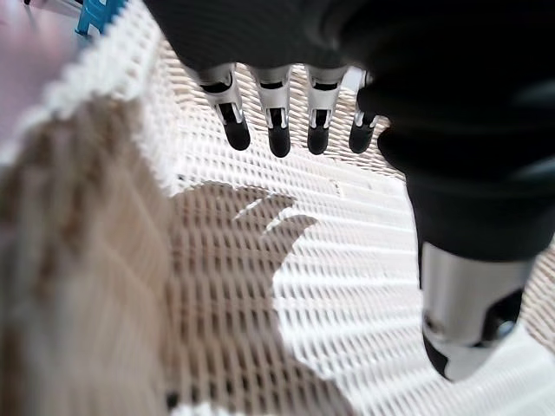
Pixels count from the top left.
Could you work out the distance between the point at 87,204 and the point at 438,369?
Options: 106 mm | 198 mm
106 mm
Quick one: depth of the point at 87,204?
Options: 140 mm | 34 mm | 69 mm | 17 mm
69 mm
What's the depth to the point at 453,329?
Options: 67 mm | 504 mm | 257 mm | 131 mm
67 mm
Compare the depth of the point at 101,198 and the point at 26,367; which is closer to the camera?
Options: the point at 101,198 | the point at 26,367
the point at 26,367
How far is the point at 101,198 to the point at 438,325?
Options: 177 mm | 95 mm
95 mm
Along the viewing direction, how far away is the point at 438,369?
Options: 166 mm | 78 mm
78 mm
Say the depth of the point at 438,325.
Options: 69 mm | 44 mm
69 mm
